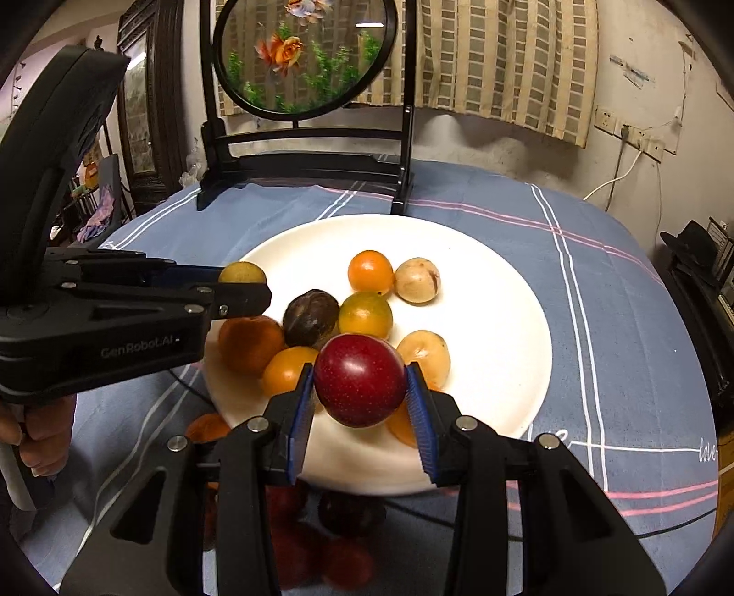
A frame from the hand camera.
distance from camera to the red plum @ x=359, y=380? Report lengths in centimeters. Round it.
Looks like 10 cm.
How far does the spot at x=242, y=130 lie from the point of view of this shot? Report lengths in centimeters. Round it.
About 107 cm from the camera.
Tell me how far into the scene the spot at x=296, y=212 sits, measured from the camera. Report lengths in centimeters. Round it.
I'd estimate 36 cm.
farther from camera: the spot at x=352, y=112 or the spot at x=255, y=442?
The spot at x=352, y=112, it's more distant.
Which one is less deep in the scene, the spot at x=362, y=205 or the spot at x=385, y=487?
That's the spot at x=385, y=487.
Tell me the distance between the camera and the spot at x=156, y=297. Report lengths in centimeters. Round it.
Its depth is about 8 cm.
